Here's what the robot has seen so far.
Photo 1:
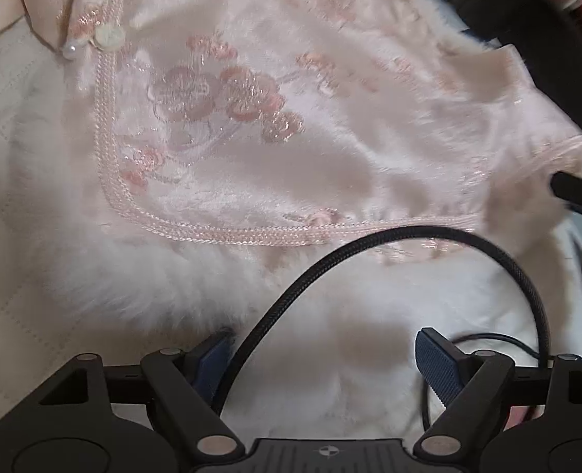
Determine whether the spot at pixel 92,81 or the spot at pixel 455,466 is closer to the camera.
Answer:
the spot at pixel 455,466
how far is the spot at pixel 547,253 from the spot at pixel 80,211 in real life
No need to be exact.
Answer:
39 cm
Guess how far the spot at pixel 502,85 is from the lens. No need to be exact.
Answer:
28 cm
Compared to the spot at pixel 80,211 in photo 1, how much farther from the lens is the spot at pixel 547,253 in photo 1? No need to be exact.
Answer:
16 cm
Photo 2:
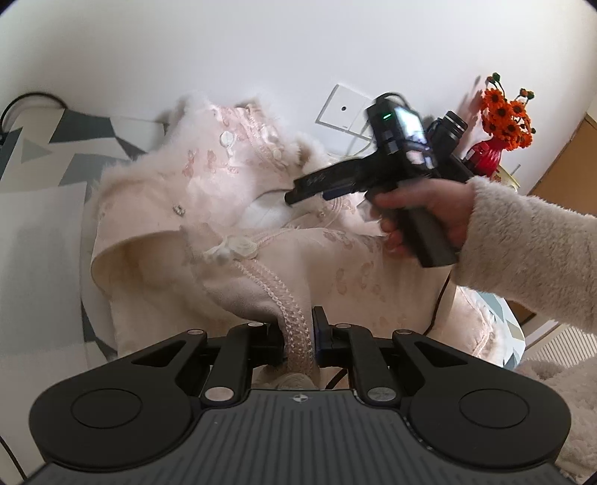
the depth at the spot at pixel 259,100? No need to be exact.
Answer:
45 cm
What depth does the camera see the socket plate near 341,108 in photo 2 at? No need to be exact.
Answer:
54 cm
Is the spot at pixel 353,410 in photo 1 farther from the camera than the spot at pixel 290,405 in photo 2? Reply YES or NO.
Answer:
YES
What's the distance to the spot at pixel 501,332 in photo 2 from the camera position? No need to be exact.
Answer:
37 cm
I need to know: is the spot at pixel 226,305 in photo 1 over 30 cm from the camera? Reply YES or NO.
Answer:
NO
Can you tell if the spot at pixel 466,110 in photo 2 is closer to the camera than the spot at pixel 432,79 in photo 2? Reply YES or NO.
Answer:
NO
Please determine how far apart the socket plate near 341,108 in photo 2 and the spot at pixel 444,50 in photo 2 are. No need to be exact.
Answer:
33 cm
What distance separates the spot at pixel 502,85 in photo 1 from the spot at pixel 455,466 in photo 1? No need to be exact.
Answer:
32 cm
